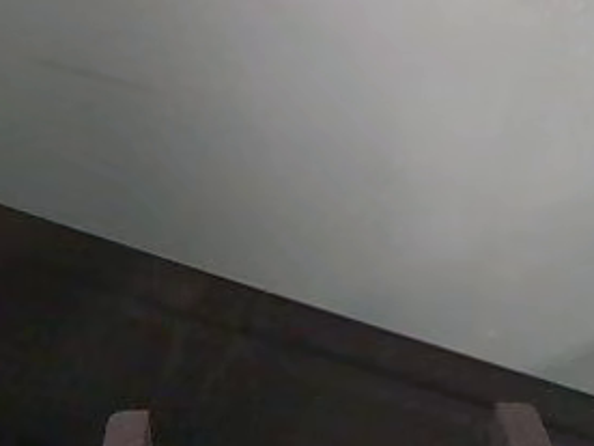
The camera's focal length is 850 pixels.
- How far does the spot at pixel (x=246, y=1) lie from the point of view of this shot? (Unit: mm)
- approximately 692 mm
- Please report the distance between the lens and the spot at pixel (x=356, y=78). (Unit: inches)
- approximately 28 in
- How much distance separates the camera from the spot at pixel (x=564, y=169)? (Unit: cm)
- approximately 70 cm
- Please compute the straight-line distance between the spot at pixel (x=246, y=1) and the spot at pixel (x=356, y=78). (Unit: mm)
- approximately 112 mm
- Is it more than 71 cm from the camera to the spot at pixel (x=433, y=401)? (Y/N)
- N
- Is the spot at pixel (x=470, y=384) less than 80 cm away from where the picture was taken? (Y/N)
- Y
